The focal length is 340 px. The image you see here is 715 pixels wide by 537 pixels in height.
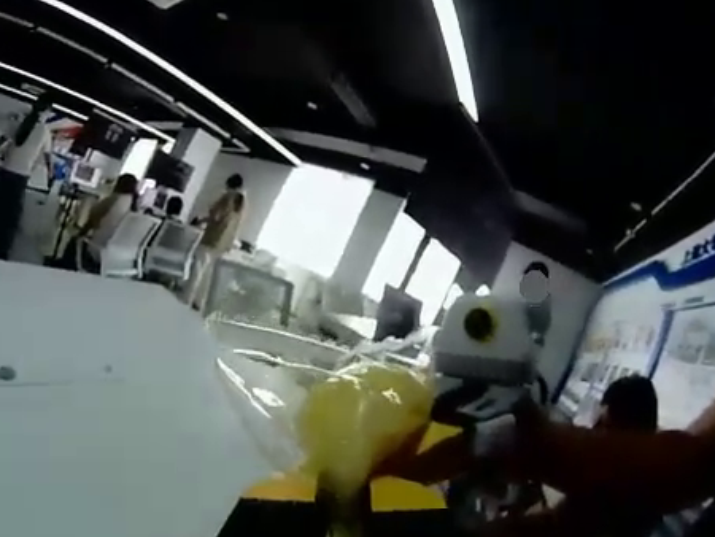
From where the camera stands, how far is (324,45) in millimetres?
2459

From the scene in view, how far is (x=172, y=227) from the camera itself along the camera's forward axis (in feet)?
8.63

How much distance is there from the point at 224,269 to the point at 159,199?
2285mm

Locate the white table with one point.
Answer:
(27,423)

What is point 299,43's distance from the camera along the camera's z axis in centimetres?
250.8

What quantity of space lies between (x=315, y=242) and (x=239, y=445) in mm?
4436

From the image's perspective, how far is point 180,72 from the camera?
2918 mm

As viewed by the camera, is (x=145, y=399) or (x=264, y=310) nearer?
(x=145, y=399)

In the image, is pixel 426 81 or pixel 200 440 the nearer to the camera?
pixel 200 440

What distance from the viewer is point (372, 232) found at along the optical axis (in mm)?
4632

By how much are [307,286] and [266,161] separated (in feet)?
8.55

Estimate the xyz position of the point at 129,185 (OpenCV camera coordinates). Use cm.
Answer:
(-165.5, -67.0, 201.3)

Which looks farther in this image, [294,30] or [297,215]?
[297,215]

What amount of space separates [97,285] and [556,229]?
3941mm

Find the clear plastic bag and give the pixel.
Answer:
(345, 417)

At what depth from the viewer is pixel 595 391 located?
216.0 cm

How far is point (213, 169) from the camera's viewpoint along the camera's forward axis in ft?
18.74

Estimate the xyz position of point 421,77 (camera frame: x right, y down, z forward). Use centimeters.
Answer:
(54.6, -163.5, 248.5)

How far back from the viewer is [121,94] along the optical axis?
14.102 ft
